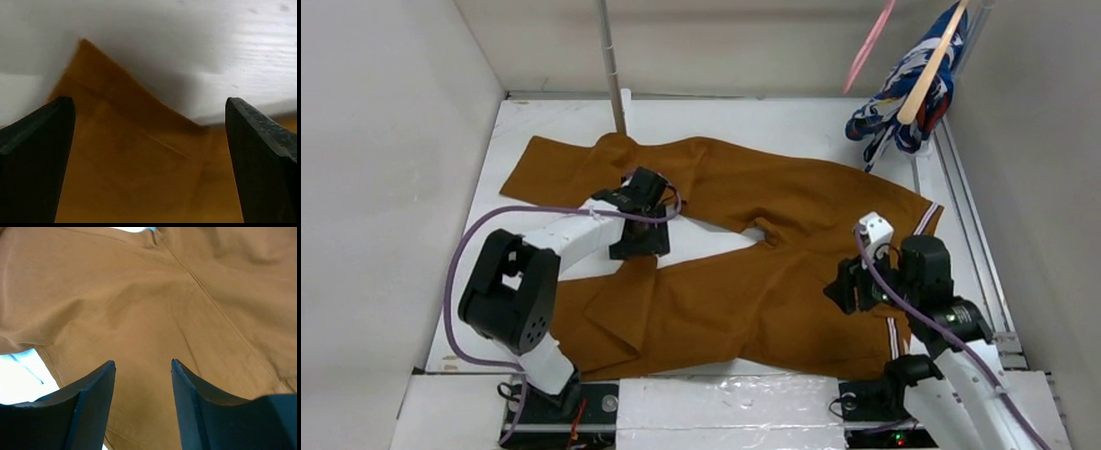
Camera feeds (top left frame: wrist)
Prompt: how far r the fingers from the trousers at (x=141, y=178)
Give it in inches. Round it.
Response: about 2 in

